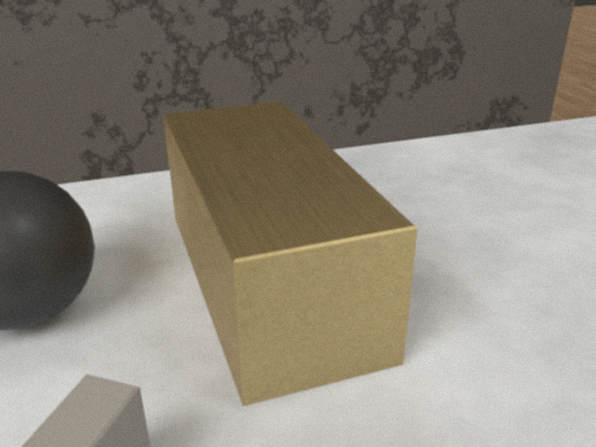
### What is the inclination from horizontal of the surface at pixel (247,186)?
0°

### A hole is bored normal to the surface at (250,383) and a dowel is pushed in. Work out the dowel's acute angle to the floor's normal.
90°

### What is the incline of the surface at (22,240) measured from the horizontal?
61°

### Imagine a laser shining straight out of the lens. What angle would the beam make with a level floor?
29°

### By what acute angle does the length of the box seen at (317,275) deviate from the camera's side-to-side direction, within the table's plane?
71°

